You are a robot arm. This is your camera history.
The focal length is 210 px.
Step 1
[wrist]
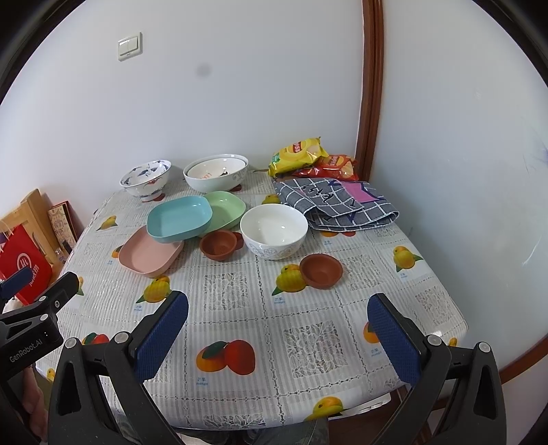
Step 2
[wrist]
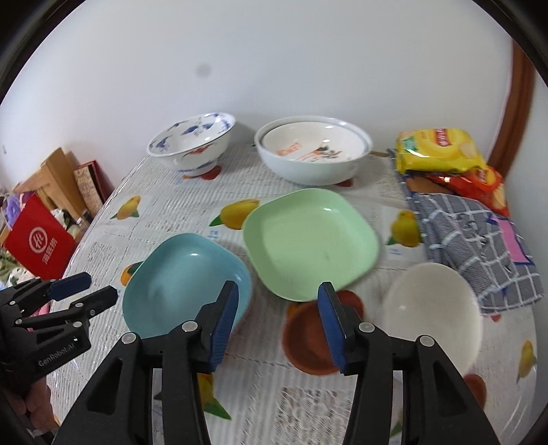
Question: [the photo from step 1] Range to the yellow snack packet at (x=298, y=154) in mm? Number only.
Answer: 584

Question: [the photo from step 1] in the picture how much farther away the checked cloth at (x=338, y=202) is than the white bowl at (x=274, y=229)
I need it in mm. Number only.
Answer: 70

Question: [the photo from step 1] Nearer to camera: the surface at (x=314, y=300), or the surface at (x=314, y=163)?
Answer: surface at (x=314, y=300)

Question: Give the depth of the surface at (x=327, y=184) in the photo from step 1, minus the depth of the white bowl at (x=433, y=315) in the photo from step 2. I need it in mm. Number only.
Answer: 342

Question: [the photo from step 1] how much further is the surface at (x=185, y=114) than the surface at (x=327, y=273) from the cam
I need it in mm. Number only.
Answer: 198

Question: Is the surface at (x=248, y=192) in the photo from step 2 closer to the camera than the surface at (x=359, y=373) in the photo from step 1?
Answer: No.

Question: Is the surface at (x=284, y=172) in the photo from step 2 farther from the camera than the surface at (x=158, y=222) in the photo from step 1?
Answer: No.

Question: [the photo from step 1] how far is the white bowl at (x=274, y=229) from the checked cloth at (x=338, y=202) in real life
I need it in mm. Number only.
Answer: 180

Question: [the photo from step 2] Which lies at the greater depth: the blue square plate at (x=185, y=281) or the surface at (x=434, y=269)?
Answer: blue square plate at (x=185, y=281)

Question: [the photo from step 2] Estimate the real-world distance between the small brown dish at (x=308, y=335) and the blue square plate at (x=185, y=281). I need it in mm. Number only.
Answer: 151

